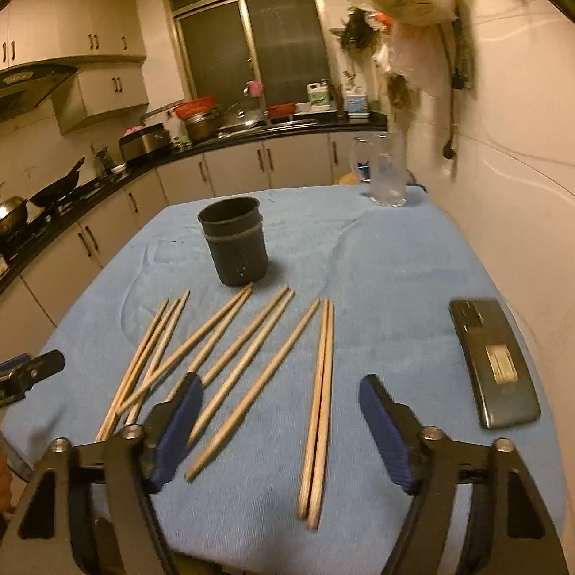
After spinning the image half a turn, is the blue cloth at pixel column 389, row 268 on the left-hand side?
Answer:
yes
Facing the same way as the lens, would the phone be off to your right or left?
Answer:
right
